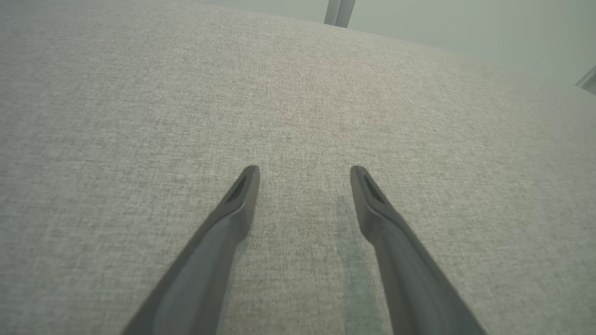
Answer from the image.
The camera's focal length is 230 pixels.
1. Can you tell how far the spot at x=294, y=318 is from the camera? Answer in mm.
about 83 millimeters
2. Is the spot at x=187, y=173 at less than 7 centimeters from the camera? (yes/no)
no
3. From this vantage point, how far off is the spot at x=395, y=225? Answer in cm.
about 7.4 centimeters
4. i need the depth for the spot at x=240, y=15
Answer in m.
about 0.255 meters
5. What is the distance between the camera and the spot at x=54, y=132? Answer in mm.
about 110 millimeters
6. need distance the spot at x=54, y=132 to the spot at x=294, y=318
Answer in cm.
about 14.7 centimeters
